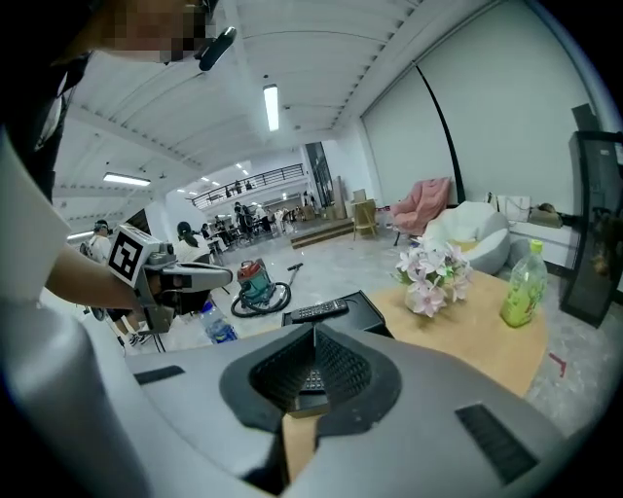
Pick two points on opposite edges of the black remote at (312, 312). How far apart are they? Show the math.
Physical size ~ 15.2 cm
Endpoints: (291, 318), (347, 304)
Size in pixels = sqrt((347 - 291)**2 + (318 - 304)**2) = 58 px
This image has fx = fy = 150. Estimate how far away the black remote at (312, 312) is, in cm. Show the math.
Distance from the camera = focal length * physical size / size in pixels = 150 * 15.2 / 58 = 39.3 cm
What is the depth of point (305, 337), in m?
0.091
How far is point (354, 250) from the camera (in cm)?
230.8
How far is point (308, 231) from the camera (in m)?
3.879
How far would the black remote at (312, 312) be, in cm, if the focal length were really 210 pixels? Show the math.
Distance from the camera = focal length * physical size / size in pixels = 210 * 15.2 / 58 = 55.0 cm
